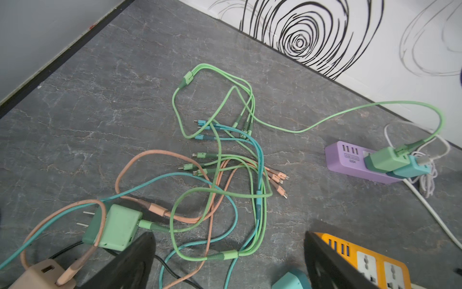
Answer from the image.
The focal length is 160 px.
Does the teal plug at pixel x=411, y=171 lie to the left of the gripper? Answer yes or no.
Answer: No
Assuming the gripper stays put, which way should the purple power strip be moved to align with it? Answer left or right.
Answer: Left
